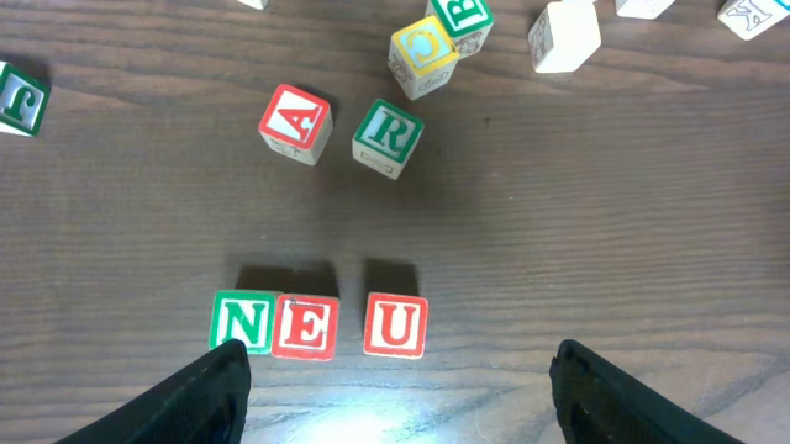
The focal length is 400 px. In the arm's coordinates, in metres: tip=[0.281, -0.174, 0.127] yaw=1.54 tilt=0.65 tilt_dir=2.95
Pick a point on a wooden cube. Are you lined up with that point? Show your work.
Wooden cube: pixel (396, 320)
Spot straight below the gripper: (369, 328)
Offset right in the image ≈ 0.013 m
Offset up in the image ≈ 0.003 m
Image right, in the arm's axes = (cos(yaw), sin(yaw)) = (cos(1.54), sin(1.54)) = (0.031, 1.000)
Image up, in the arm's axes = (-sin(yaw), cos(yaw)) = (-1.000, 0.031)
Move = offset right × image right + offset up × image up = 0.013 × (0.031, 1.000) + 0.003 × (-1.000, 0.031) = (-0.003, 0.013) m
New position = tip + move = (0.281, -0.174) + (-0.003, 0.013) = (0.278, -0.161) m
Distance to move = √((-0.003)² + 0.013²) = 0.013 m
Lined up (within 0.02 m)? 0.013 < 0.02, so yes
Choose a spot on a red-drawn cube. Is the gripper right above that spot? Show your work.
Red-drawn cube: pixel (309, 313)
Spot straight below the gripper: (369, 328)
Offset right in the image ≈ -0.030 m
Offset up in the image ≈ 0.006 m
Image right, in the arm's axes = (cos(yaw), sin(yaw)) = (cos(1.54), sin(1.54)) = (0.031, 1.000)
Image up, in the arm's axes = (-sin(yaw), cos(yaw)) = (-1.000, 0.031)
Move = offset right × image right + offset up × image up = -0.030 × (0.031, 1.000) + 0.006 × (-1.000, 0.031) = (-0.007, -0.030) m
New position = tip + move = (0.281, -0.174) + (-0.007, -0.030) = (0.274, -0.204) m
Distance to move = √((-0.007)² + (-0.030)²) = 0.031 m
Lined up (within 0.02 m)? 0.031 ≥ 0.02, so no
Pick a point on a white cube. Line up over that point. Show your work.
White cube: pixel (563, 32)
Spot straight below the gripper: (369, 328)
Offset right in the image ≈ 0.109 m
Offset up in the image ≈ 0.168 m
Image right, in the arm's axes = (cos(yaw), sin(yaw)) = (cos(1.54), sin(1.54)) = (0.031, 1.000)
Image up, in the arm's axes = (-sin(yaw), cos(yaw)) = (-1.000, 0.031)
Move = offset right × image right + offset up × image up = 0.109 × (0.031, 1.000) + 0.168 × (-1.000, 0.031) = (-0.165, 0.114) m
New position = tip + move = (0.281, -0.174) + (-0.165, 0.114) = (0.116, -0.060) m
Distance to move = √((-0.165)² + 0.114²) = 0.201 m
Lined up before the move (within 0.02 m)? 0.201 ≥ 0.02, so no
